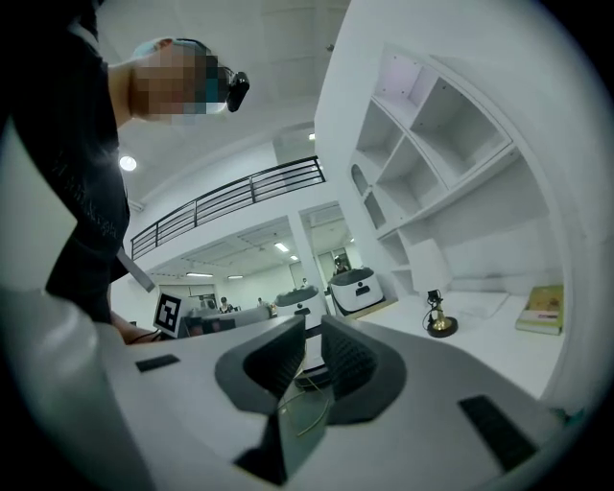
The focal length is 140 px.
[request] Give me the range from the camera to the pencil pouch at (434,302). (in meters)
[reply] I don't see any pencil pouch in this image.
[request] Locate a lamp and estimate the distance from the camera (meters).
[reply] (432,278), 0.42 meters
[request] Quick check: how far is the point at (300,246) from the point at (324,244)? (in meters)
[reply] ~1.99 meters
